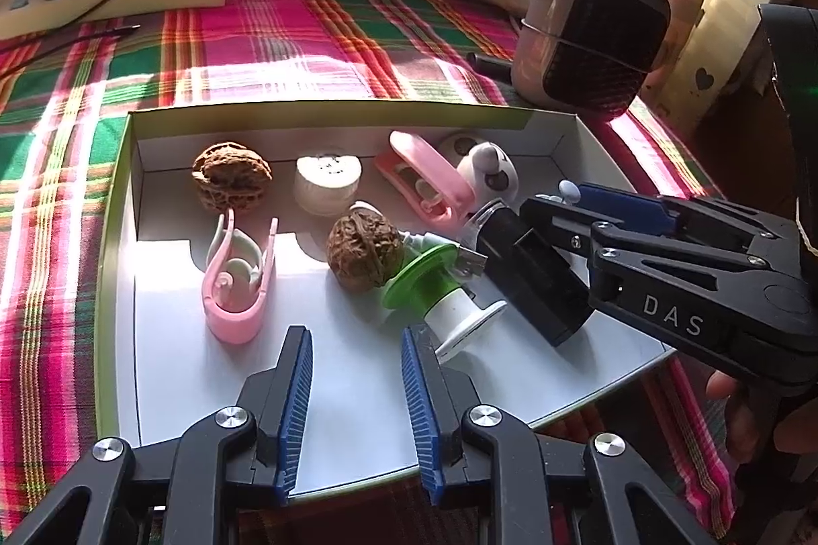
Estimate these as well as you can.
**Question:** How wide should I open the fingers to get around the white cap at [326, 182] in cm? Don't use digits.
**Answer:** Three centimetres

**Question:** Which would the camera see as farther away: the white cap at [326, 182] or the green-topped white stopper at [439, 289]?
**Answer:** The white cap

